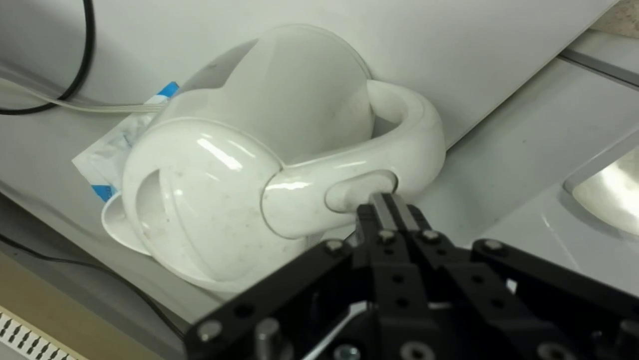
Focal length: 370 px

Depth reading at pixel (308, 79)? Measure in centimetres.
approx. 25.1 centimeters
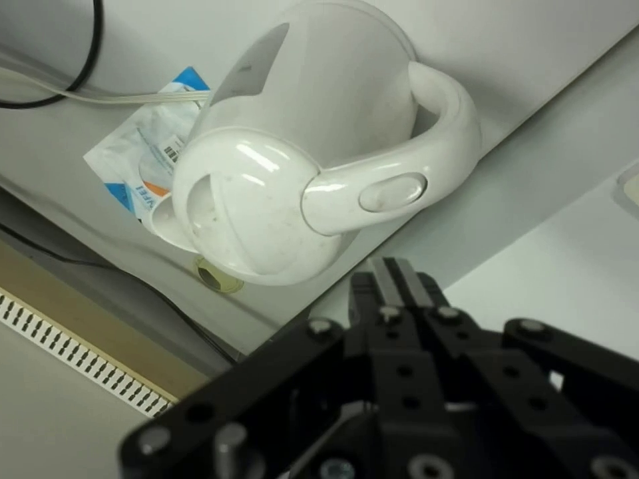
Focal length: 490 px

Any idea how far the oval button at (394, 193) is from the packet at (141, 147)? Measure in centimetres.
approx. 40.5 centimeters
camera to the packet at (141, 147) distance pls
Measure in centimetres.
approx. 56.5 centimeters
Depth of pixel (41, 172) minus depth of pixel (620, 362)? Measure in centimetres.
approx. 51.9 centimeters
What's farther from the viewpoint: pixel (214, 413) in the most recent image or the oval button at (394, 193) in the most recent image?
the oval button at (394, 193) in the most recent image
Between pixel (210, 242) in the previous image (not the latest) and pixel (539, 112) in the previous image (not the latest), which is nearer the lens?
pixel (210, 242) in the previous image (not the latest)
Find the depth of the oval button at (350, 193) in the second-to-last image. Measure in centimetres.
approx. 17.9 centimeters
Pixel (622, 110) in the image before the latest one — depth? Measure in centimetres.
approx. 23.4 centimeters
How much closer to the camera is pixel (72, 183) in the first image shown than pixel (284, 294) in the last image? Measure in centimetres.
12.2 centimeters
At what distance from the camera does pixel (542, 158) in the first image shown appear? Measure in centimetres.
approx. 26.2 centimeters
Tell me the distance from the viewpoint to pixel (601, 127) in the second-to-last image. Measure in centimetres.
approx. 23.9 centimeters
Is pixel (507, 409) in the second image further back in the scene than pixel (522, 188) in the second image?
no
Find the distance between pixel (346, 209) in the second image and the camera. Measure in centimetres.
approx. 26.1 centimeters
